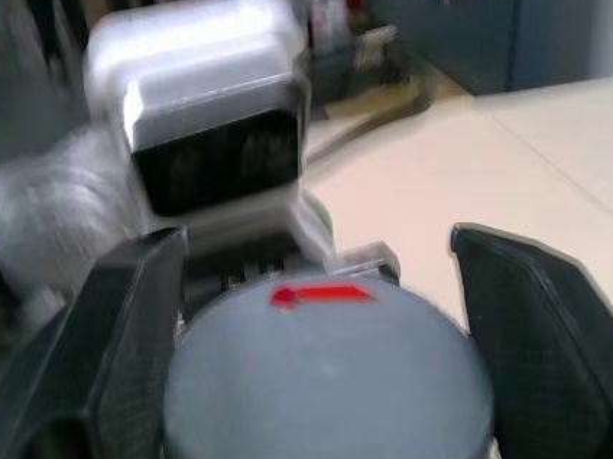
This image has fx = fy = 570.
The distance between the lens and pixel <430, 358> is 8.2 centimeters.
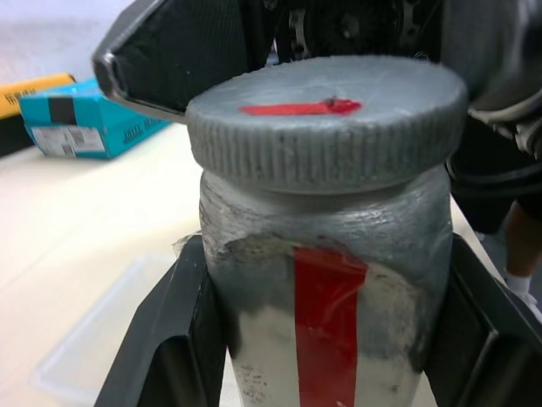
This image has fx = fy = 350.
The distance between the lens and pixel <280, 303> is 6.3 centimeters.
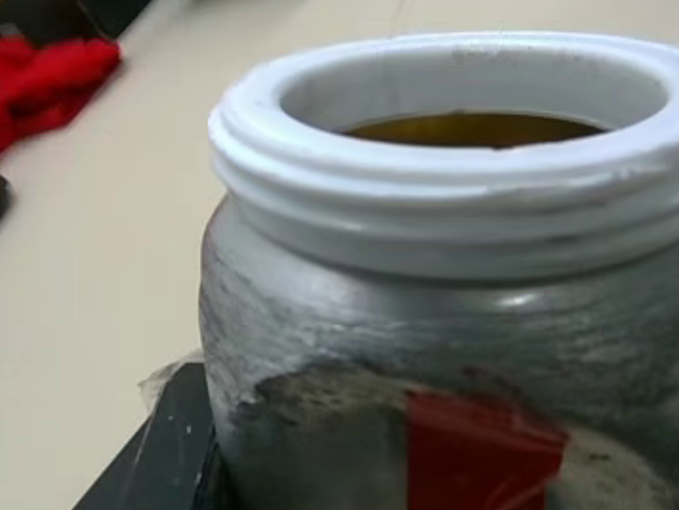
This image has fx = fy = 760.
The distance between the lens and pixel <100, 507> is 6.3 centimeters.
